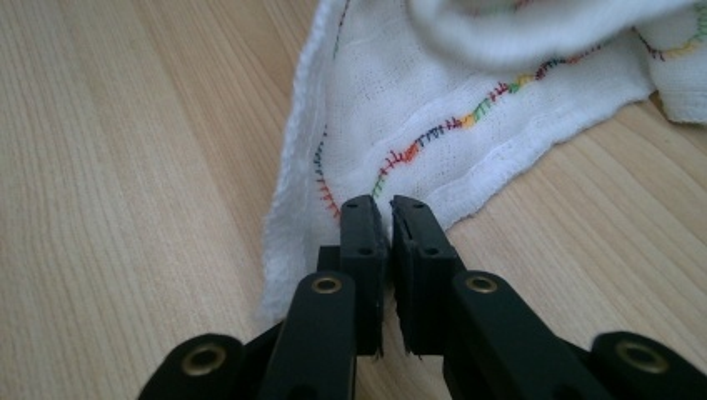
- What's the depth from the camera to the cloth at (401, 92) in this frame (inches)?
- approx. 5.3 inches
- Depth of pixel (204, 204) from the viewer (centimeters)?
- approx. 11.6 centimeters
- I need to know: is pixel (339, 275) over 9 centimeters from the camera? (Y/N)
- N
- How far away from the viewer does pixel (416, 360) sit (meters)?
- approx. 0.102 meters
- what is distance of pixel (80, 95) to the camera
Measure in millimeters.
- approx. 130 millimeters
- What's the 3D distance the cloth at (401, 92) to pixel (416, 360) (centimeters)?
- approx. 9.2 centimeters
